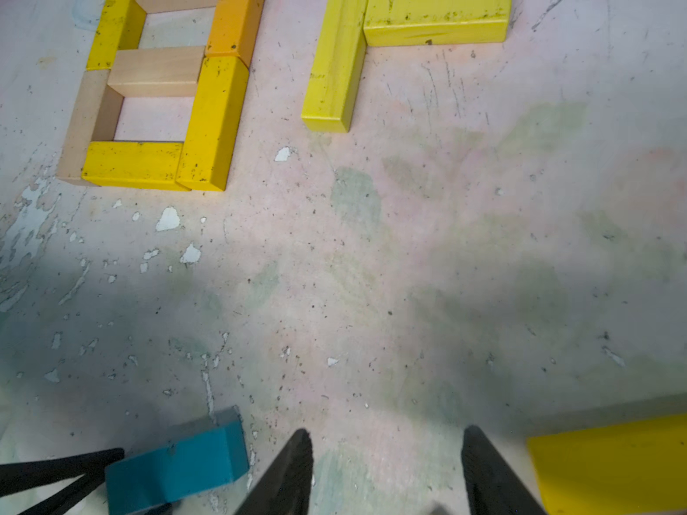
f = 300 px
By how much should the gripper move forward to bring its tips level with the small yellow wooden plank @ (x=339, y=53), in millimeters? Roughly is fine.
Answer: 171 mm
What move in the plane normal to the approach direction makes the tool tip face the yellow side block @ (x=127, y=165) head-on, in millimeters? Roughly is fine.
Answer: 194 mm to the left, 56 mm up
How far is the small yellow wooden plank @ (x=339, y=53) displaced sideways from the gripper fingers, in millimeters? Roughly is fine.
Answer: 28 mm to the left
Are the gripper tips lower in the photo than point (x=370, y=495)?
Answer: no
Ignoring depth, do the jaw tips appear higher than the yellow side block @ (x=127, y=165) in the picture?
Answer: no
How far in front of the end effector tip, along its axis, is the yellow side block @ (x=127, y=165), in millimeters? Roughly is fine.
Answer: 169 mm
